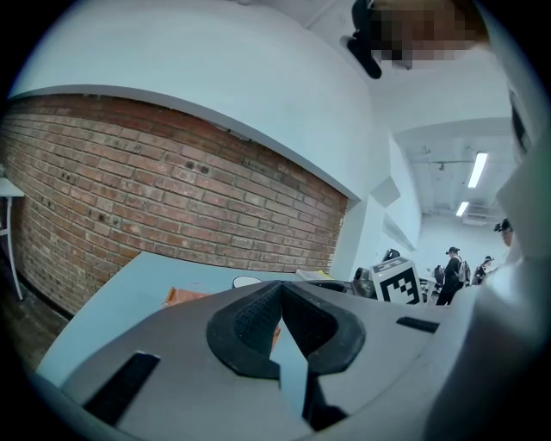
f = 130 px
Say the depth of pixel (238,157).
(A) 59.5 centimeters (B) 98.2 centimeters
(A) 59.5 centimeters
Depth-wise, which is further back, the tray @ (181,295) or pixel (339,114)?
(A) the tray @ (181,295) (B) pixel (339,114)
(B) pixel (339,114)
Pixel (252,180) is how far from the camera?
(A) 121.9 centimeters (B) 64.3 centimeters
(B) 64.3 centimeters
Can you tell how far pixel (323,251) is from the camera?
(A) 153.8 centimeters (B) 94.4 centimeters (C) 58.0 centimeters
(B) 94.4 centimeters
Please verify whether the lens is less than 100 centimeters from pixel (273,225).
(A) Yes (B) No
(A) Yes
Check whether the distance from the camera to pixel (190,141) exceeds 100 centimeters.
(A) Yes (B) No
(B) No
